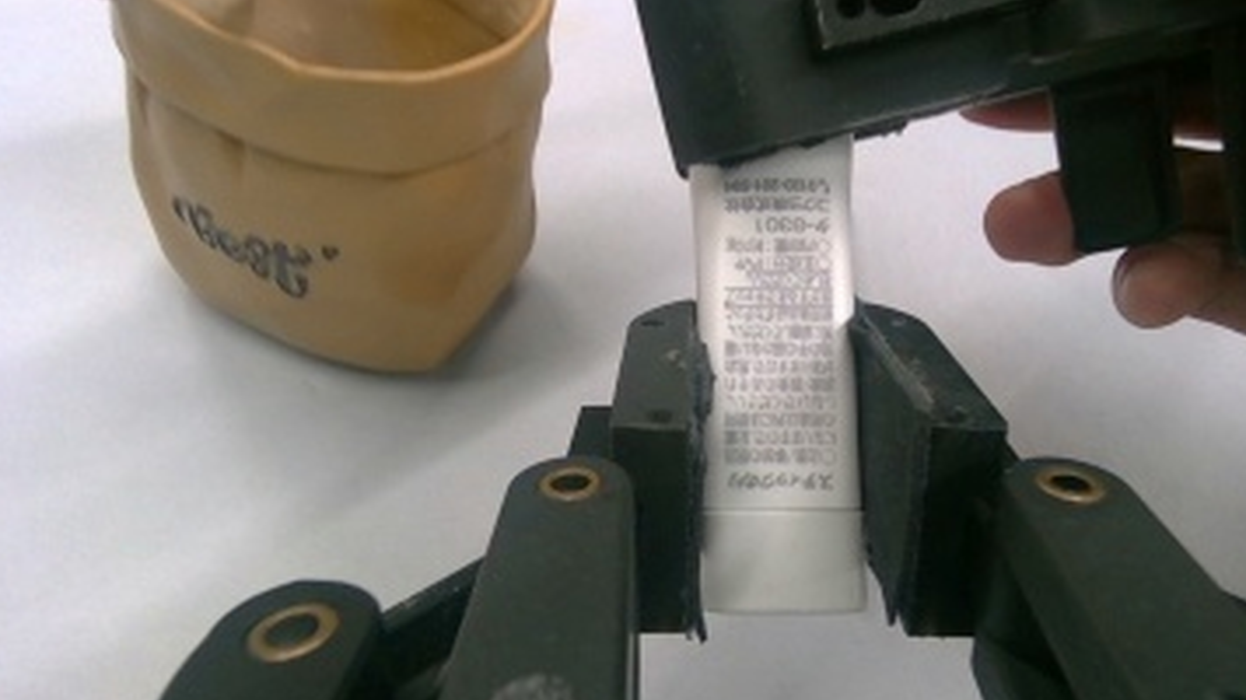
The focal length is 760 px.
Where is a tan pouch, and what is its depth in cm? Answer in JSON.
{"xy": [334, 117], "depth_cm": 12.5}
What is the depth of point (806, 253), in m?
0.10
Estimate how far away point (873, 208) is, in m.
0.27
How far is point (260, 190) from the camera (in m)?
0.14
